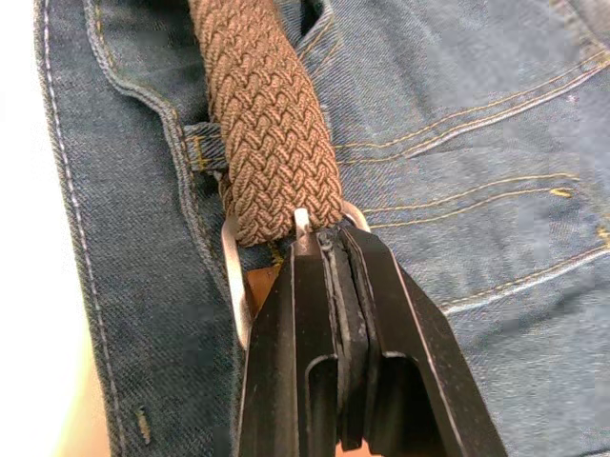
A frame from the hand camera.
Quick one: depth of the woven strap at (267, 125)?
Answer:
9.5 cm
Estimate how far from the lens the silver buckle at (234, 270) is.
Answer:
9.9 cm
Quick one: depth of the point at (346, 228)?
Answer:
9.2 cm
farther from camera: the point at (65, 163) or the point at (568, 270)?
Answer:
the point at (568, 270)
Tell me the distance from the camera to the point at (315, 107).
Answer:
10.1 cm
